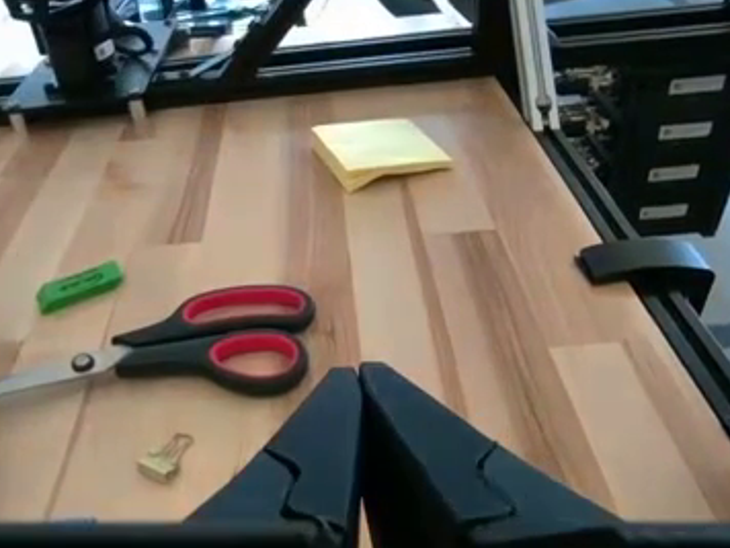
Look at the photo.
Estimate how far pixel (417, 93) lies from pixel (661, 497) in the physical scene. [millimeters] 396
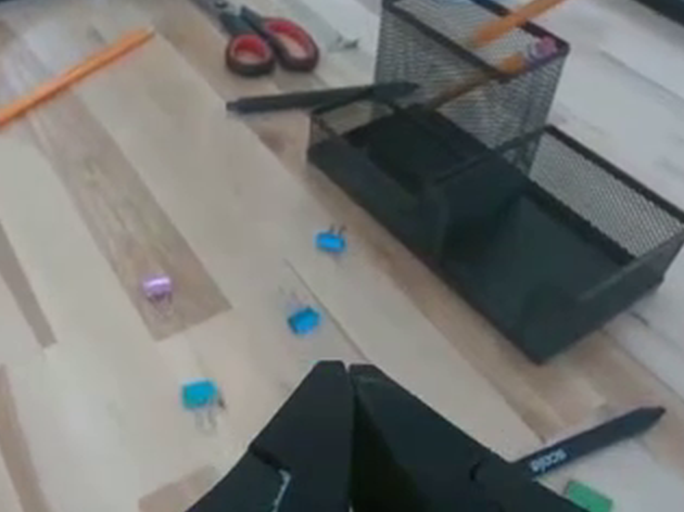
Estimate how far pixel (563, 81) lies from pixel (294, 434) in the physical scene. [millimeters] 540
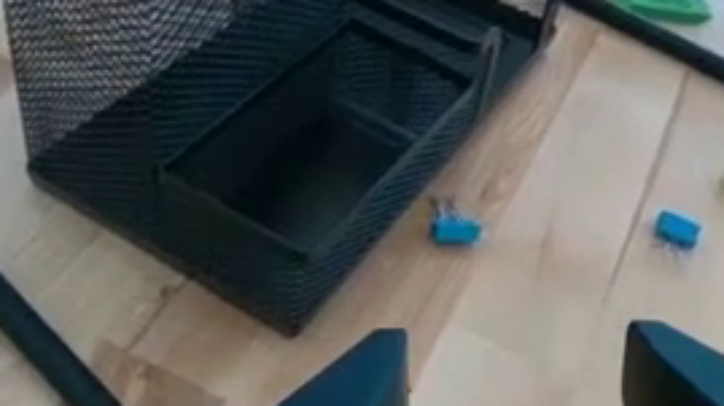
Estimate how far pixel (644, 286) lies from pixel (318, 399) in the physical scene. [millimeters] 237
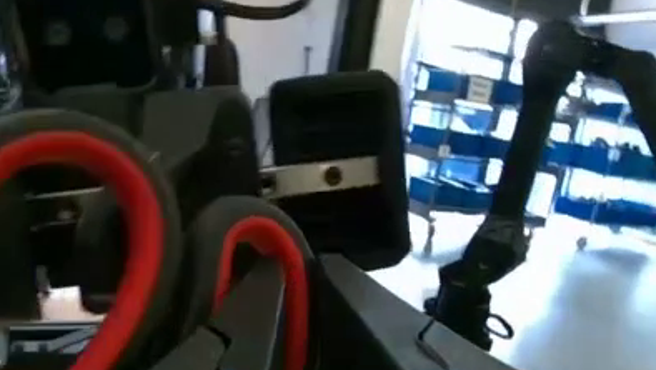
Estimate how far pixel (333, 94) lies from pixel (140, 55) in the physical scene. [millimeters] 65
